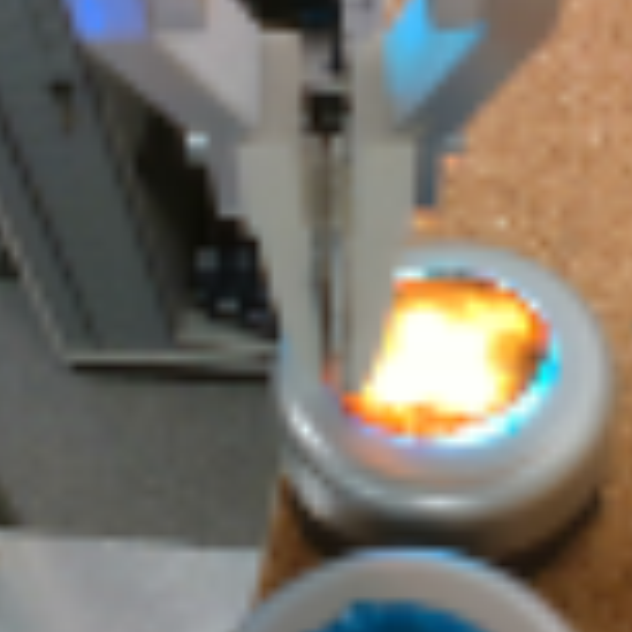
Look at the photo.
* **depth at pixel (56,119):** 1.59 meters
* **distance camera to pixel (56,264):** 1.82 meters
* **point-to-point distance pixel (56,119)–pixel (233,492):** 0.67 meters
